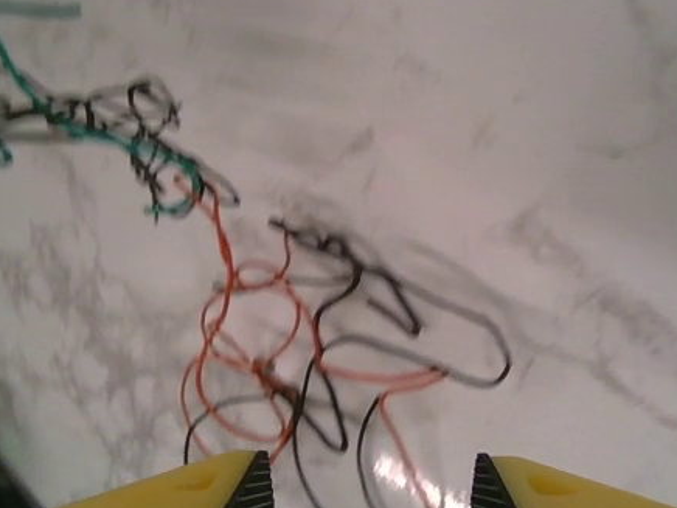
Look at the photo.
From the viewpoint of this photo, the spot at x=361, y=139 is 26.8 cm away.
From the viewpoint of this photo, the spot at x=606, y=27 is 20.7 cm away.
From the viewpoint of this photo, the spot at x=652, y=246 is 19.0 cm away.
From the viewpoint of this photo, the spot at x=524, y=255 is 21.6 cm away.
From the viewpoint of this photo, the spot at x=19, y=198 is 46.1 cm away.
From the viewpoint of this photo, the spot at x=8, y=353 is 44.4 cm away.
